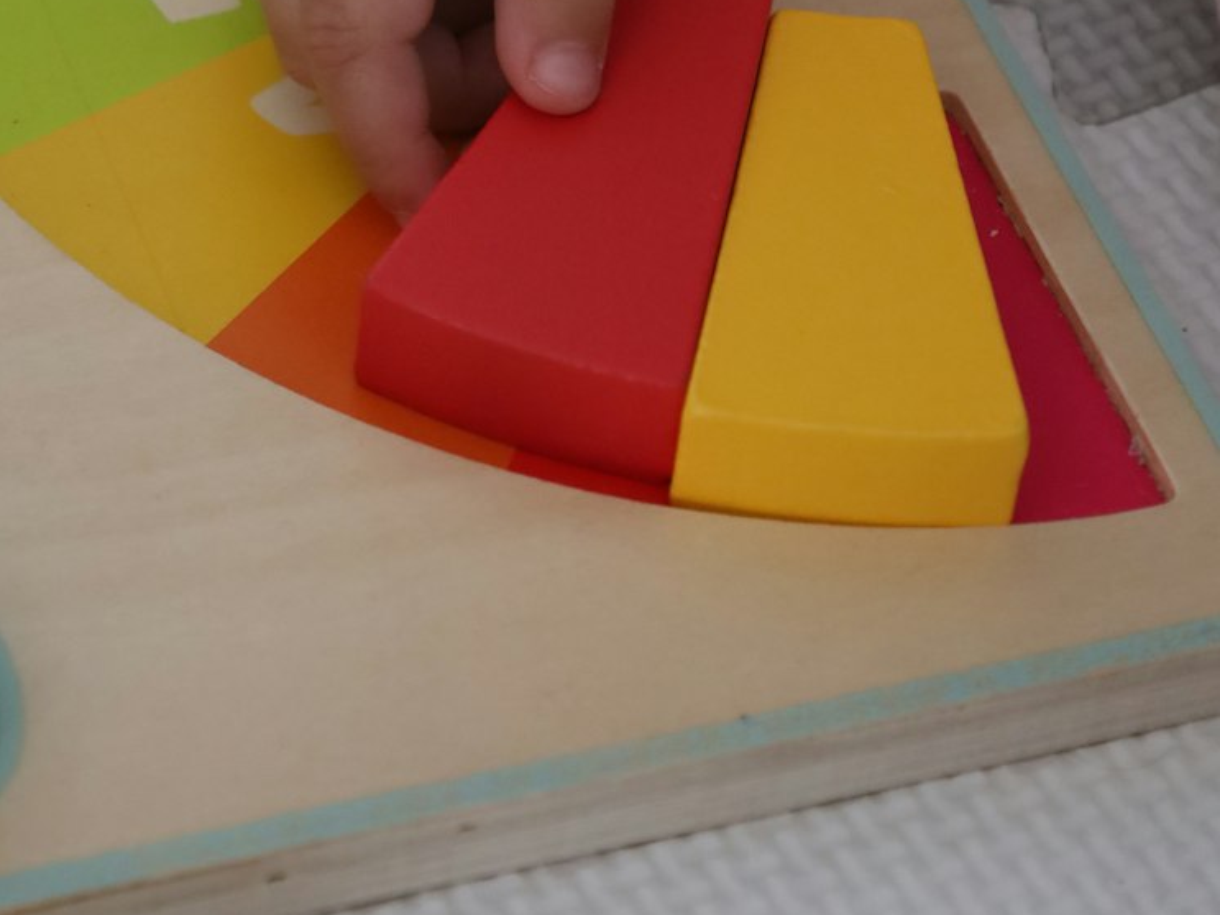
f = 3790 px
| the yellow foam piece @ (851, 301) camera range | 0.55 m. |
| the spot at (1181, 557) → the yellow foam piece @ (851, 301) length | 0.06 m. |
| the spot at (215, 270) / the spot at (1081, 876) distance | 0.15 m. |
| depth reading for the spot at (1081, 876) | 0.55 m. |
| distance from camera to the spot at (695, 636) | 0.54 m. |
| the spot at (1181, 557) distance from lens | 0.55 m. |
